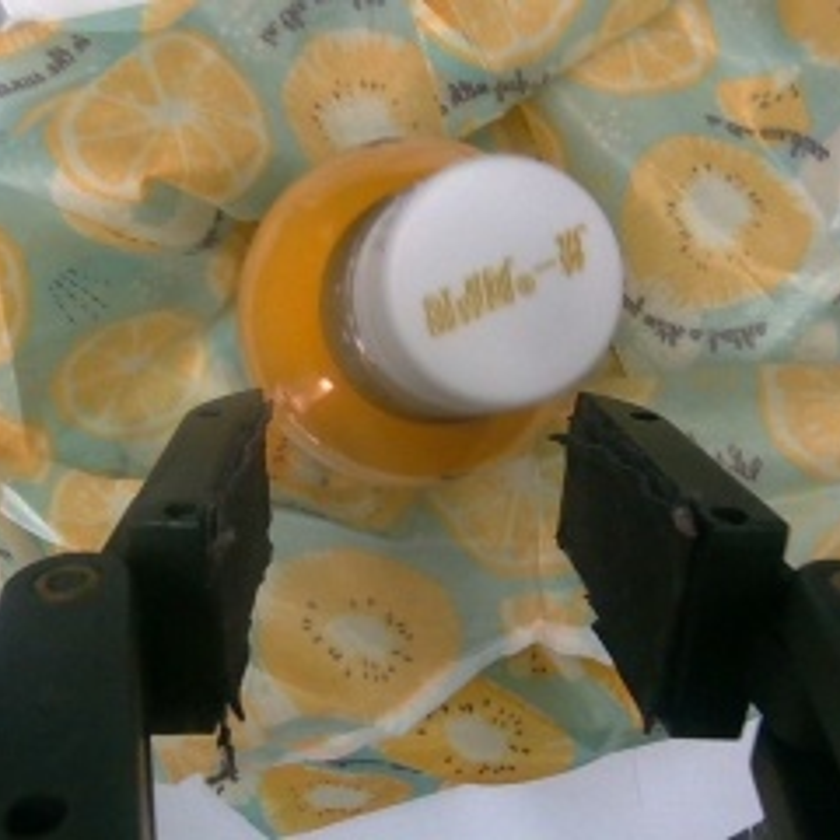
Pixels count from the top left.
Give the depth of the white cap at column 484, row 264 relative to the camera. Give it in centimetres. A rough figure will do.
It's 9 centimeters away.
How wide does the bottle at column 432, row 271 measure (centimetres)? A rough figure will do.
The bottle at column 432, row 271: about 5 centimeters.
